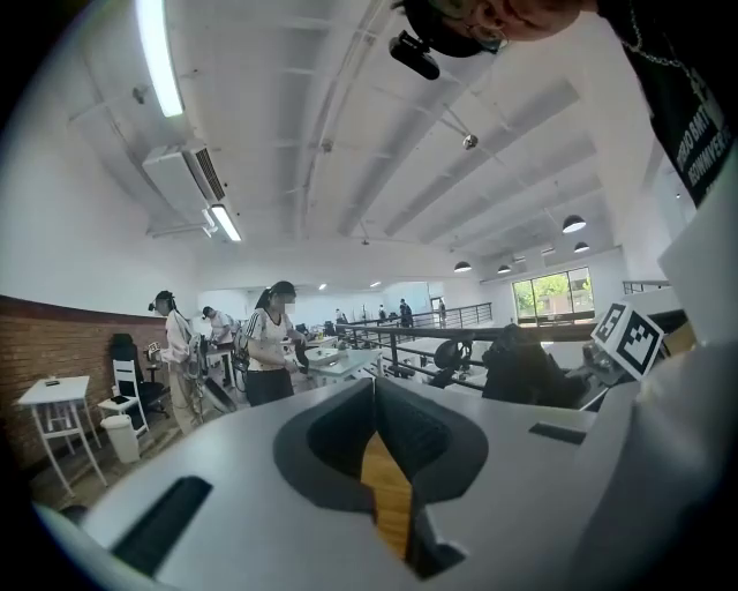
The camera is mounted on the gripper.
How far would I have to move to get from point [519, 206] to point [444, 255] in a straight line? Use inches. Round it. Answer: ~109in
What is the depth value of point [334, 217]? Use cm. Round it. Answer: Around 373cm.
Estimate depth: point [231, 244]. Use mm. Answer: Looks like 3369mm.
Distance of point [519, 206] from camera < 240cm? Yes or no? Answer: No
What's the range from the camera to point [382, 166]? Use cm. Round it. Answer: Depth: 242cm.
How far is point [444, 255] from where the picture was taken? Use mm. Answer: 5651mm or so.
